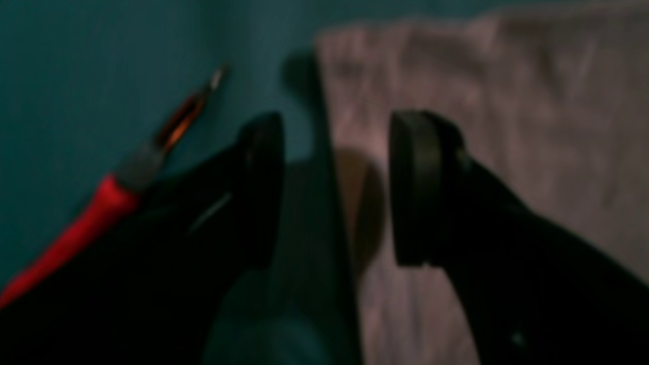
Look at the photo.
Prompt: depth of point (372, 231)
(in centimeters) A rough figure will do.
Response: About 13 centimeters

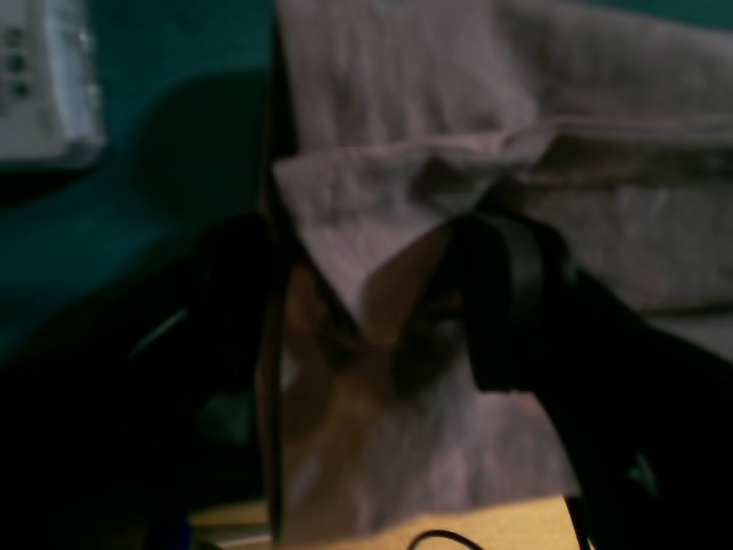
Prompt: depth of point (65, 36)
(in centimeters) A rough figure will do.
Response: About 10 centimeters

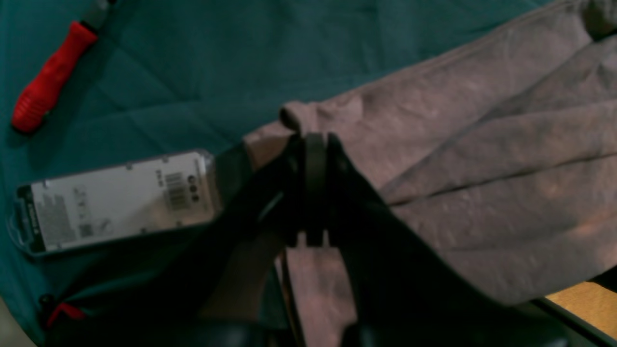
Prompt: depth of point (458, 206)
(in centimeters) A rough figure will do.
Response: About 18 centimeters

